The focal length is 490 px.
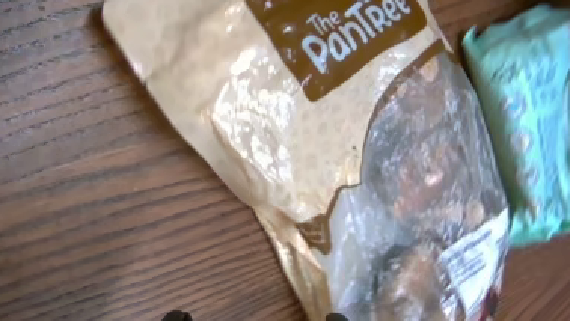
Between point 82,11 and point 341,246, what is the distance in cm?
12.9

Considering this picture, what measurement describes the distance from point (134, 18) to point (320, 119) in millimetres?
74

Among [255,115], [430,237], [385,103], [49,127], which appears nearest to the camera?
[49,127]

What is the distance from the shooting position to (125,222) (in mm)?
169

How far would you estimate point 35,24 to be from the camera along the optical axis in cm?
14.6

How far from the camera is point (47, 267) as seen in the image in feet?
0.509

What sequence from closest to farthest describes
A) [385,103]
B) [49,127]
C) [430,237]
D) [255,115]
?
[49,127] < [255,115] < [385,103] < [430,237]

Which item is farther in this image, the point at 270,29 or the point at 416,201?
the point at 416,201

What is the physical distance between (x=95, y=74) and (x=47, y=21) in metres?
0.021

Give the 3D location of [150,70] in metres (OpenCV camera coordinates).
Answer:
(-0.044, -0.029, 0.157)

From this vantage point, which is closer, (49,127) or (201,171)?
(49,127)

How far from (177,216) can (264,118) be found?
0.049 metres

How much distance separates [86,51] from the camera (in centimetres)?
15.6

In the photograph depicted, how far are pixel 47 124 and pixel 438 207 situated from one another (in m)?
0.165

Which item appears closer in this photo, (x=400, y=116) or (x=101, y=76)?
(x=101, y=76)

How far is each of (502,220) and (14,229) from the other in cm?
22.0

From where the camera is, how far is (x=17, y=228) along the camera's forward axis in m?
0.149

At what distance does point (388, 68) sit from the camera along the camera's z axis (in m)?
0.199

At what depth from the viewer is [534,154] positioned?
0.258 metres

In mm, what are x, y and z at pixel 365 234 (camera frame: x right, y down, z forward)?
(33, 30, 204)

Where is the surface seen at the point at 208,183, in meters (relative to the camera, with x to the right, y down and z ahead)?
(-0.029, 0.009, 0.186)

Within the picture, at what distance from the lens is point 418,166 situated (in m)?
0.215

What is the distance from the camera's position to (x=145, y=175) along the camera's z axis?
0.563ft
